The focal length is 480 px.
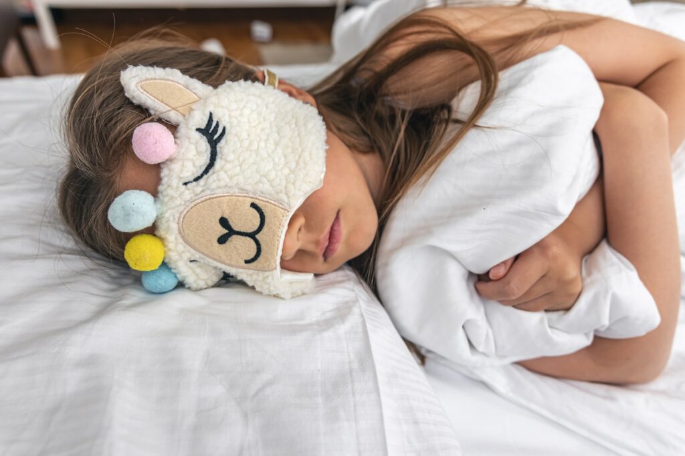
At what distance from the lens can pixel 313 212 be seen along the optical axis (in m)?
0.59

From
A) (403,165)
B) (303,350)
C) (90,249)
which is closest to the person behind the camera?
(303,350)

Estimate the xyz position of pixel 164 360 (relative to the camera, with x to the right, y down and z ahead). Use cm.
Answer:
(-17, 13, 47)

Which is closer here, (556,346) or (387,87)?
(556,346)

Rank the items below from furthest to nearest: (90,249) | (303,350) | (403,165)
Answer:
1. (403,165)
2. (90,249)
3. (303,350)

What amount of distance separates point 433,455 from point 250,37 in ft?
7.51

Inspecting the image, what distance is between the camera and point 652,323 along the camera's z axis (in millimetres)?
644

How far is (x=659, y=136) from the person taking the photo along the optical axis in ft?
2.28

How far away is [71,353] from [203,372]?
0.40ft

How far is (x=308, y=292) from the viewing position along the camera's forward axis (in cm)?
61

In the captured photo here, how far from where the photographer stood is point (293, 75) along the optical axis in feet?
3.61

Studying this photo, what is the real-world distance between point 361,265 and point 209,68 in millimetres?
367

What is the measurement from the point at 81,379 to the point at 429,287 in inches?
16.6

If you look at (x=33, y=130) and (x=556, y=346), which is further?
(x=33, y=130)

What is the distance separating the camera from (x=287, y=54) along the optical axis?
2207 mm

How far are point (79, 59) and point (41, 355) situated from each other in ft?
6.62

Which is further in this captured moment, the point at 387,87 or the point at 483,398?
the point at 387,87

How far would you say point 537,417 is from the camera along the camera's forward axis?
0.65 meters

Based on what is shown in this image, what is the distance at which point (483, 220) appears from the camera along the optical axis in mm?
625

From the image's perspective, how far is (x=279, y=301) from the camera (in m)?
0.57

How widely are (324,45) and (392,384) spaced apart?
2116 mm

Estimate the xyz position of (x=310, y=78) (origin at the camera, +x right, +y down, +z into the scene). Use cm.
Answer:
(-7, -33, 106)

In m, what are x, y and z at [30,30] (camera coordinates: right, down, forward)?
(-1.50, -0.95, 2.30)
